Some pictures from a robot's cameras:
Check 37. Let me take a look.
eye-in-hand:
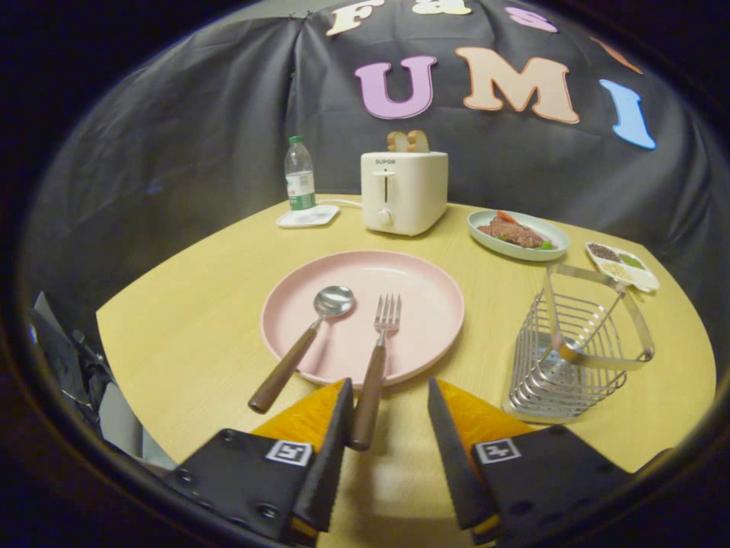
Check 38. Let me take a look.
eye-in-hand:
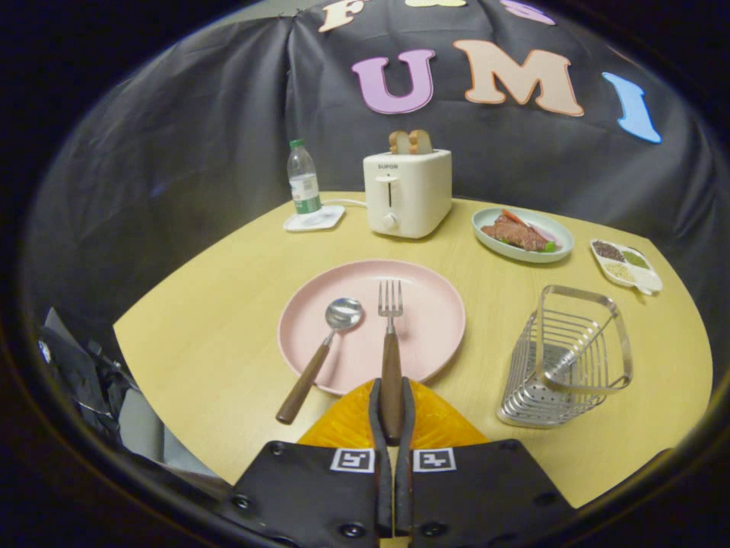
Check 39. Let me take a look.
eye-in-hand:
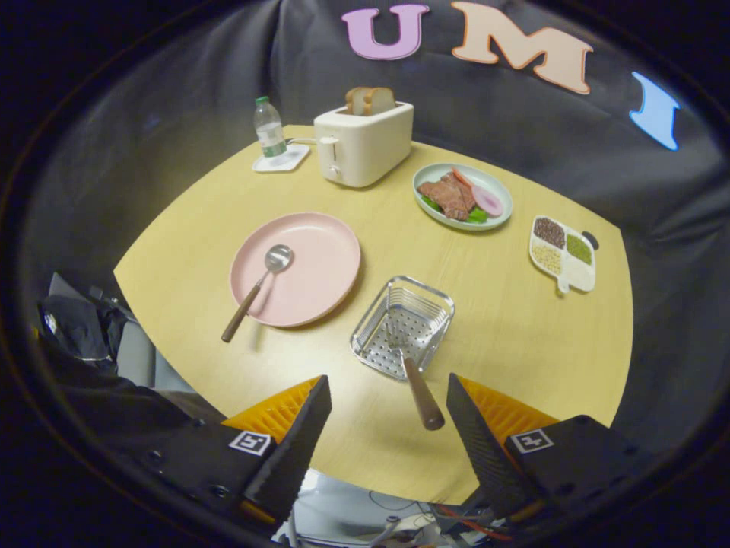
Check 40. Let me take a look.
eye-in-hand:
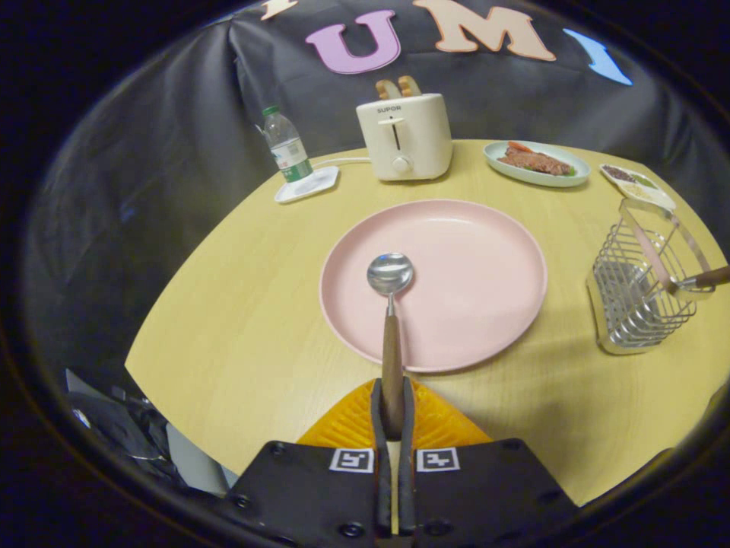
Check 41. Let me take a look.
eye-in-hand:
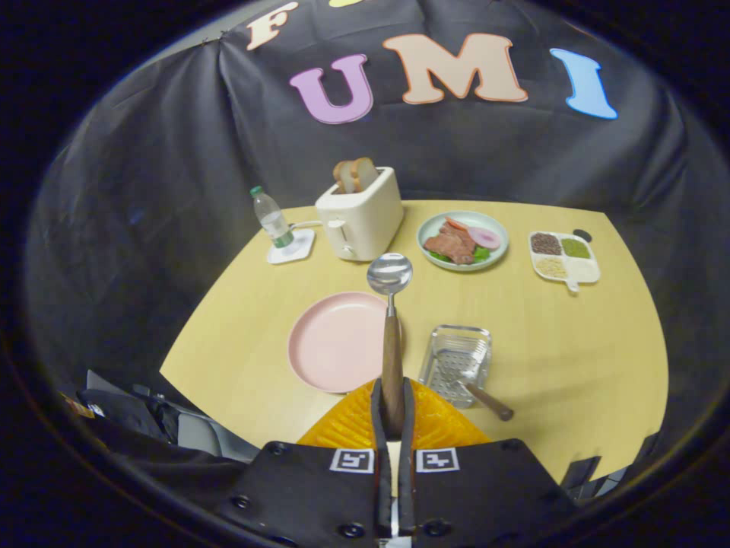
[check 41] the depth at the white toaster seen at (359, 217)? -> From where the picture was taken, the white toaster seen at (359, 217) is about 47.4cm away.
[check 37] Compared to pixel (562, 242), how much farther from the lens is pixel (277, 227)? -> The distance from the camera to pixel (277, 227) exceeds that to pixel (562, 242) by 18.9cm.
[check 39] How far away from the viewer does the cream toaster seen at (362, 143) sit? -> The cream toaster seen at (362, 143) sits 37.2cm from the camera.
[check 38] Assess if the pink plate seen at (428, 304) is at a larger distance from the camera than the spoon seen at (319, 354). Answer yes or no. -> Yes
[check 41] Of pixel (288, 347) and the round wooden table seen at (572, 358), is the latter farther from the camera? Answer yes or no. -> No
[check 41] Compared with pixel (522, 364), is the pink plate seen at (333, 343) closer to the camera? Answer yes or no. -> No
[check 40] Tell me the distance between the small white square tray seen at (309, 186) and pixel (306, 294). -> The segment joining the small white square tray seen at (309, 186) and pixel (306, 294) has a length of 31.8cm.
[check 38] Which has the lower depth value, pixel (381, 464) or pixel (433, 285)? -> Comparing pixel (381, 464) and pixel (433, 285), the smaller distance from the camera belongs to pixel (381, 464).
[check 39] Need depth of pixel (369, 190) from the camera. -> The distance between the lens and pixel (369, 190) is 47.8cm.
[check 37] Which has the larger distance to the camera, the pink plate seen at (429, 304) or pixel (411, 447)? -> Of the pink plate seen at (429, 304) and pixel (411, 447), the one sitting further away is the pink plate seen at (429, 304).
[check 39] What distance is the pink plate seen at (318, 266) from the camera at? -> Seen from the camera, the pink plate seen at (318, 266) lies at a depth of 38.1cm.
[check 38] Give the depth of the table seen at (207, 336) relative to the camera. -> In camera coordinates, the table seen at (207, 336) has a depth of 29.9cm.
